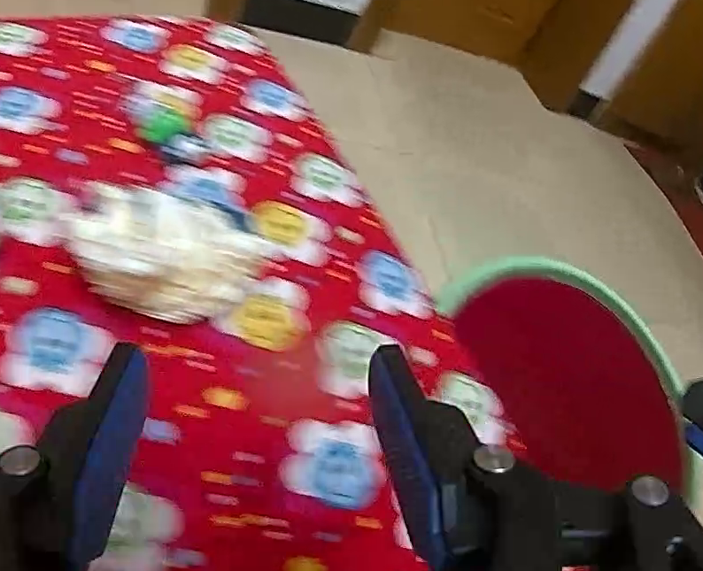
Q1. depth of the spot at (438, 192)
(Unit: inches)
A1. 52.4 inches.

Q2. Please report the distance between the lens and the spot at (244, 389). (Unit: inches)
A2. 8.2 inches.

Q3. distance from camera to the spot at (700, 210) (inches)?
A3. 84.3 inches.

